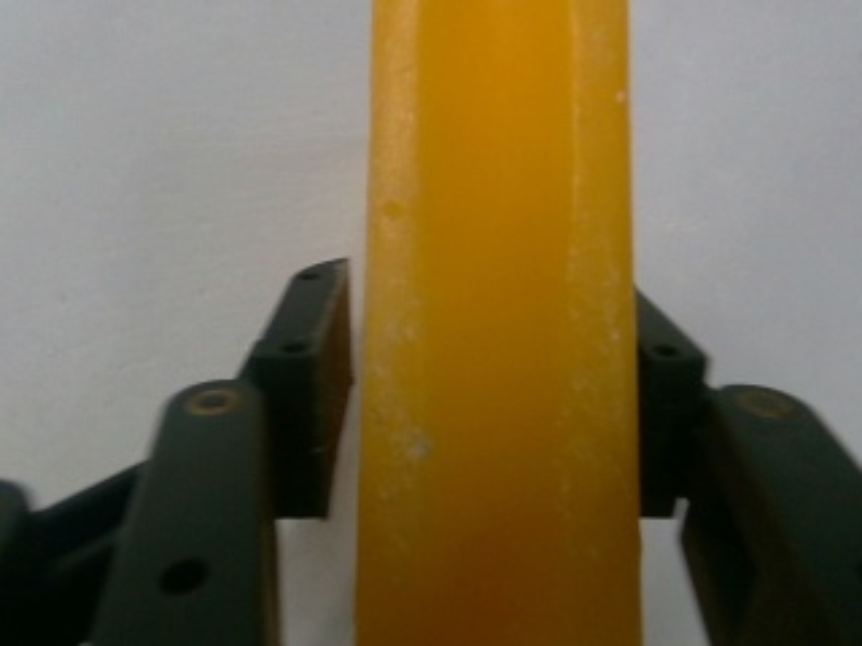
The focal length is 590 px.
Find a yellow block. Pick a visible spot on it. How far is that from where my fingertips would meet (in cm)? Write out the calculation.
Where the fingertips would meet: pixel (443, 298), depth ≈ 10.8 cm
Yellow block: pixel (499, 528), depth ≈ 6.9 cm
Ahead = object depth − fingertip depth = 6.9 − 10.8 = -3.9 cm
Right of the fingertips ≈ 0.5 cm
Down from the fingertips ≈ 2.9 cm
Distance = √(ahead² + right² + down²) = √((-3.9)² + 0.5² + 2.9²) = 4.9 cm
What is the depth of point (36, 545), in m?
0.062
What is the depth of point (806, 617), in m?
0.050
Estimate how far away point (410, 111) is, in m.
0.075
